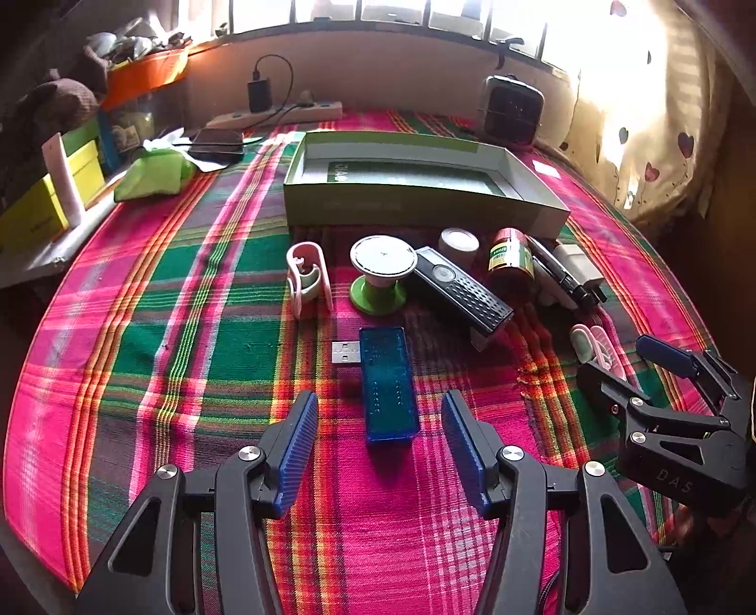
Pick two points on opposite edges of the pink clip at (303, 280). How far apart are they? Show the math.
Real span ≈ 2.2 cm
Edge pixels: (288, 283), (328, 276)
Span in the image = √((328 − 288)² + (283 − 276)²) = 41 px
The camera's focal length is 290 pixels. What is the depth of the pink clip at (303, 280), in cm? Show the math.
Depth = focal length × real span / span in the image = 290 × 2.2 / 41 = 15.6 cm
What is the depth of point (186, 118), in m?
0.451
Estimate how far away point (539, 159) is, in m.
0.421
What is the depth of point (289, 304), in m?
0.162
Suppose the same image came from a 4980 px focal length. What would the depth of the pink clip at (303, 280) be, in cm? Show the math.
Depth = focal length × real span / span in the image = 4980 × 2.2 / 41 = 267.2 cm
